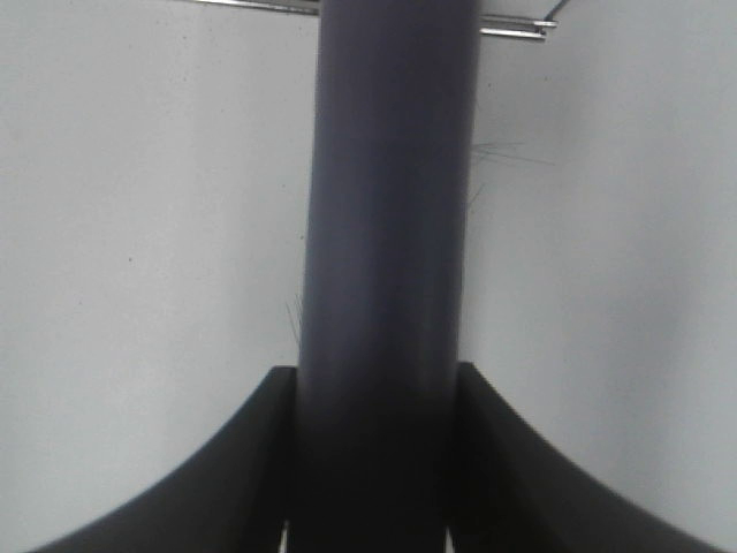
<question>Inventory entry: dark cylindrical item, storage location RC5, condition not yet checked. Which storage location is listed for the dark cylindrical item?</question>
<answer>The listed storage location is RC5.</answer>
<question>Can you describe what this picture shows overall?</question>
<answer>A long, dark, rounded object runs from the top of the view down between two black gripper fingers. Behind it is a pale grey surface with small dark specks and a few thin, hair-like lines. Shiny metal bars or rods are visible along the top edge.</answer>
<question>Distance from camera: which is greater, point (618, 59) or the point near (385, 230)?</question>
<answer>point (618, 59)</answer>
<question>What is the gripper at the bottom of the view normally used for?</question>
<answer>It is used for grasping and holding objects.</answer>
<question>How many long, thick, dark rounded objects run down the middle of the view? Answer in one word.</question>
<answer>One</answer>
<question>I'd like the distance from the camera to point (419, 278).</question>
<answer>approximately 9.7 centimeters</answer>
<question>distance from camera to point (233, 347)?</question>
<answer>approximately 22.2 centimeters</answer>
<question>How long would a straight line from the point near (385, 230) to point (379, 78) be?</question>
<answer>approximately 2.5 centimeters</answer>
